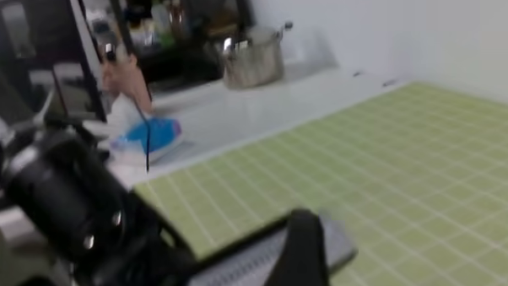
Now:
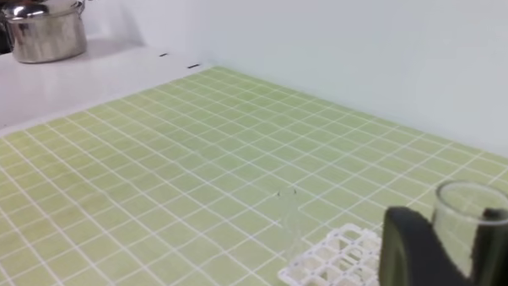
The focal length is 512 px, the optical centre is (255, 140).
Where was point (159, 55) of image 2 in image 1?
[353, 74]
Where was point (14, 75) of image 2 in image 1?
[225, 100]
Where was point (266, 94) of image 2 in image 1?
[472, 110]
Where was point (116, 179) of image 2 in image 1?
[323, 195]
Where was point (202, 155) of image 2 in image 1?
[407, 173]
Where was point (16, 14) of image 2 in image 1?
[225, 48]
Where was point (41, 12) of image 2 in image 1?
[246, 44]
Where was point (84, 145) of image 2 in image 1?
[291, 163]
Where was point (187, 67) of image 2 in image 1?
[383, 85]
